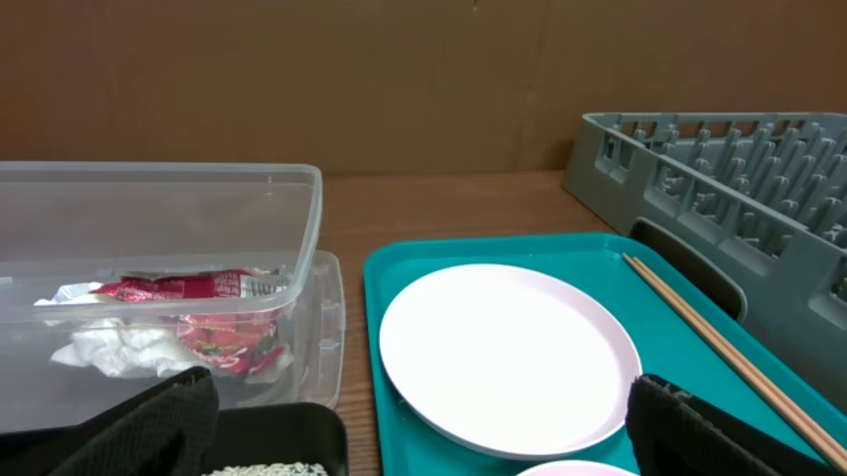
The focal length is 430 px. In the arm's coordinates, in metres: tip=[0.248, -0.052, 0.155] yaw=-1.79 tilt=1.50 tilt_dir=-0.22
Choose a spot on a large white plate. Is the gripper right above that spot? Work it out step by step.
Large white plate: at (512, 364)
Where the gripper would land: below the image
Error right in the image ≈ 0.075 m
Error up in the image ≈ 0.161 m
Image right, in the arm's axes = (cos(yaw), sin(yaw)) = (cos(-1.79), sin(-1.79)) = (-0.217, -0.976)
Image up, in the arm's axes = (-sin(yaw), cos(yaw)) = (0.976, -0.217)
Move = error right × image right + error up × image up = 0.075 × (-0.217, -0.976) + 0.161 × (0.976, -0.217) = (0.141, -0.108) m
Target = tip + move = (0.248, -0.052) + (0.141, -0.108) = (0.389, -0.160) m
Distance to move = √(0.141² + (-0.108)²) = 0.178 m
Lined up (within 0.02 m)? 0.178 ≥ 0.02, so no
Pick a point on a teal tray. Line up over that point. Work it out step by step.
Teal tray: at (577, 257)
Where the gripper would land: below the image
Error right in the image ≈ 0.172 m
Error up in the image ≈ 0.320 m
Image right, in the arm's axes = (cos(yaw), sin(yaw)) = (cos(-1.79), sin(-1.79)) = (-0.217, -0.976)
Image up, in the arm's axes = (-sin(yaw), cos(yaw)) = (0.976, -0.217)
Move = error right × image right + error up × image up = 0.172 × (-0.217, -0.976) + 0.320 × (0.976, -0.217) = (0.275, -0.237) m
Target = tip + move = (0.248, -0.052) + (0.275, -0.237) = (0.523, -0.289) m
Distance to move = √(0.275² + (-0.237)²) = 0.363 m
Lined up before the move (within 0.02 m)? 0.363 ≥ 0.02, so no
